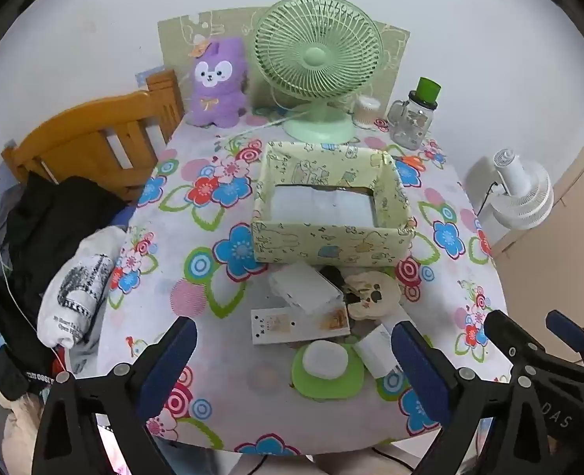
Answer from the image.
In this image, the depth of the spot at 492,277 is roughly 35cm.
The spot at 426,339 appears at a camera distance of 29cm.
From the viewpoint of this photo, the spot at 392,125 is 52cm away.
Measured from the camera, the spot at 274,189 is 38cm away.
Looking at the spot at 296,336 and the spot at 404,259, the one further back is the spot at 404,259.
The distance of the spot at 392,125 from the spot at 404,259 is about 36cm.
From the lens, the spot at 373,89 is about 53cm away.
